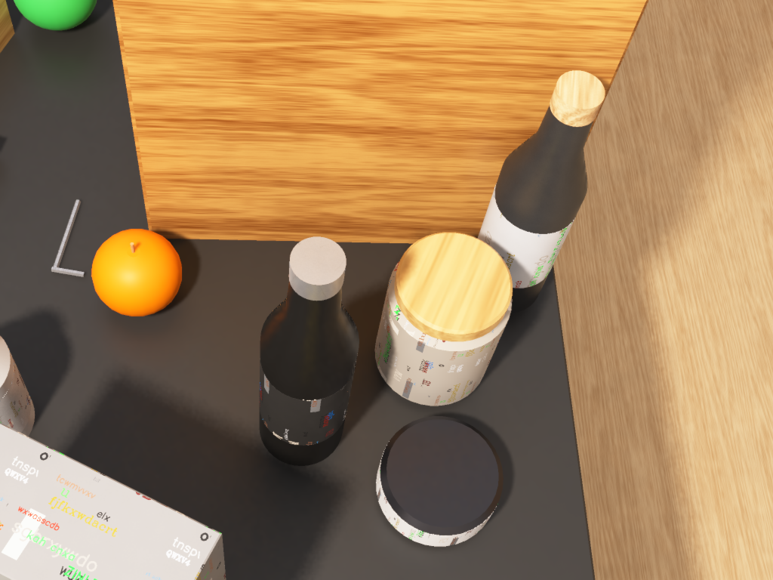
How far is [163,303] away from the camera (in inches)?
30.31

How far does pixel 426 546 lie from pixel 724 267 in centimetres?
108.8

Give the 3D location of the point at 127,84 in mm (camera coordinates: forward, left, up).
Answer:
(677, 165, 130)

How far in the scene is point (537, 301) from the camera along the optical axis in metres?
0.838

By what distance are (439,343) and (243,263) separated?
202mm

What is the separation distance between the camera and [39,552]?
503mm

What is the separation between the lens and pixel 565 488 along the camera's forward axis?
2.506ft

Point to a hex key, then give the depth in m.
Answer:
(64, 243), 0.814 m

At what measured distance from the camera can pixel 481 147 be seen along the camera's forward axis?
2.447 feet

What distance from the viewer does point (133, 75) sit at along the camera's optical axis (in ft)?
2.180

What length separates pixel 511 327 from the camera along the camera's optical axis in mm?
824

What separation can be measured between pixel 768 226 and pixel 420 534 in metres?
1.204

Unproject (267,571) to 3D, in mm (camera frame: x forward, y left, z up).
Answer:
(712, 79, -188)

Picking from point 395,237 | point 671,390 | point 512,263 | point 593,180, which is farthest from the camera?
point 593,180

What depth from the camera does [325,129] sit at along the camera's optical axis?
720 mm

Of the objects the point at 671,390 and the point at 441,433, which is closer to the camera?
the point at 441,433

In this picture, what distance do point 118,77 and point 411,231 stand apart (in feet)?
0.948

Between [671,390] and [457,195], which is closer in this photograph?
[457,195]
